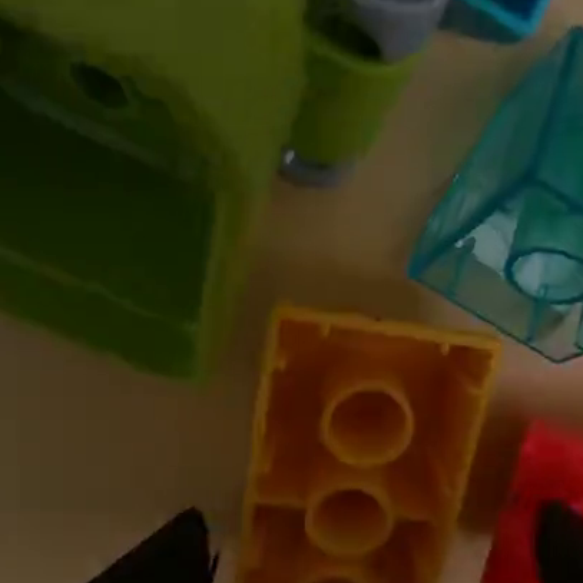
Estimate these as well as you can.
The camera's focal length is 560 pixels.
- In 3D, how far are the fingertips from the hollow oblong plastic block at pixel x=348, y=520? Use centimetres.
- 1.4cm
